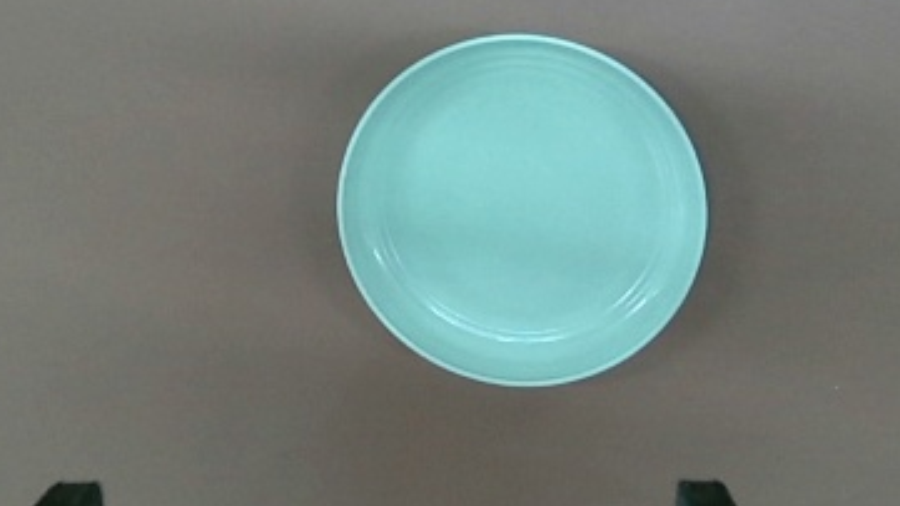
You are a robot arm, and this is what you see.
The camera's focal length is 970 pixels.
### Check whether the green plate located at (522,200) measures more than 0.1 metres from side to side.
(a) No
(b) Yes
(b)

